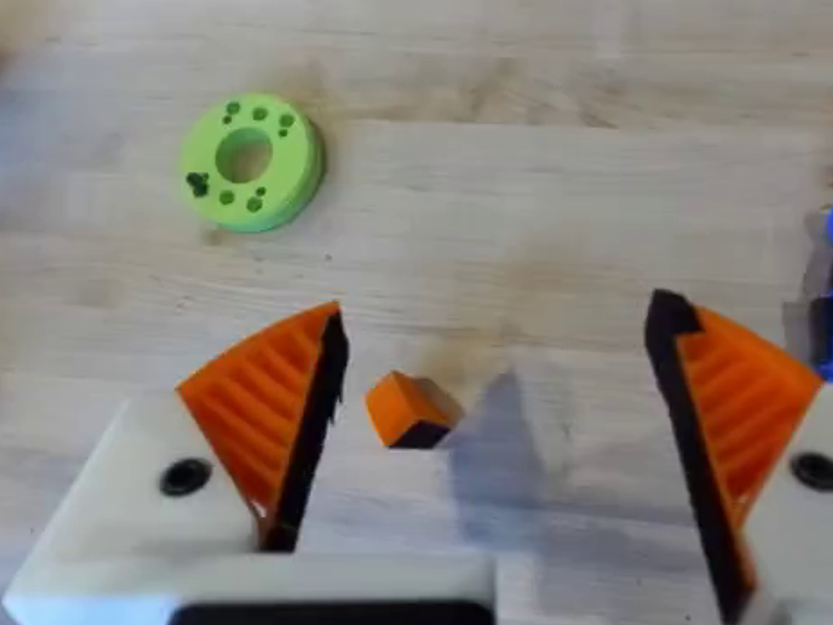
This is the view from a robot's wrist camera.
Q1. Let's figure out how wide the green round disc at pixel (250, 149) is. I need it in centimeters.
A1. ~8.7 centimeters

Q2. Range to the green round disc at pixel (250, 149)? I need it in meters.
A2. ~0.423 meters

